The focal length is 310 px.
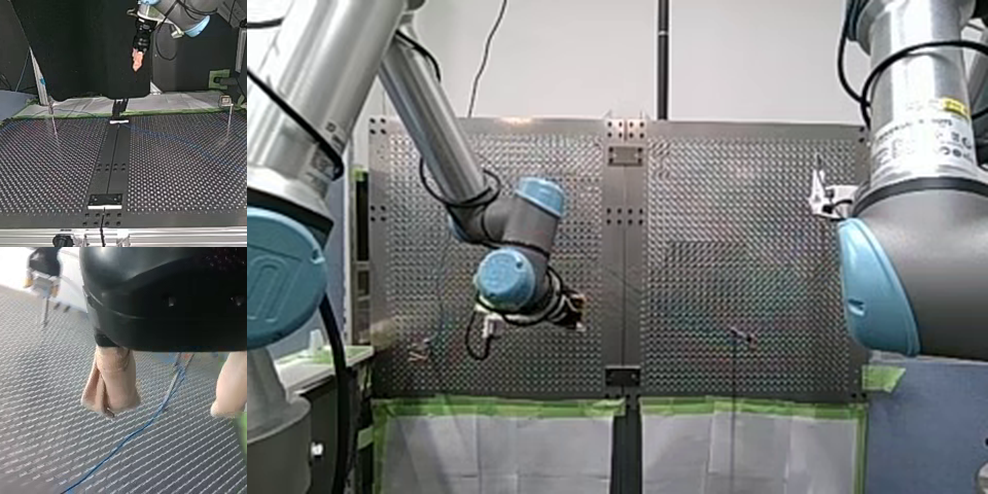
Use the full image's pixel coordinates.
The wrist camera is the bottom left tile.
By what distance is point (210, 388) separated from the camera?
2.754 feet

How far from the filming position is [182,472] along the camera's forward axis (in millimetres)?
566

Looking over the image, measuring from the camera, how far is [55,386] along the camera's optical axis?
2.249 feet

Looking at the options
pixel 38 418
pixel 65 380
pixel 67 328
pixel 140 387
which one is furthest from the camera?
pixel 67 328

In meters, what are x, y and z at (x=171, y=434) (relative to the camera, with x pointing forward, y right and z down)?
(0.645, 0.100, 0.135)

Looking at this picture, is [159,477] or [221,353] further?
[221,353]

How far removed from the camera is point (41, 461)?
52.0 centimetres

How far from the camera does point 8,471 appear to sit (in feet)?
1.61

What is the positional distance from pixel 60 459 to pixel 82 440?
0.193 ft

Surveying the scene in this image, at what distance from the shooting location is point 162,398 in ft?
2.44

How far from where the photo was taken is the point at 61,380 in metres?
0.71

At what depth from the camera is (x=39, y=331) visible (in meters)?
0.85

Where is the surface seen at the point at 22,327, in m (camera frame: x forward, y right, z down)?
(0.846, -0.258, -0.109)

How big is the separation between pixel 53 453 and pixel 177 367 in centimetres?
29.8

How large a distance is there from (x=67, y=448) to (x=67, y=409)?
0.10 meters

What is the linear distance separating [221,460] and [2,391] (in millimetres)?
454

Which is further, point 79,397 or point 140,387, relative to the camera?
point 140,387
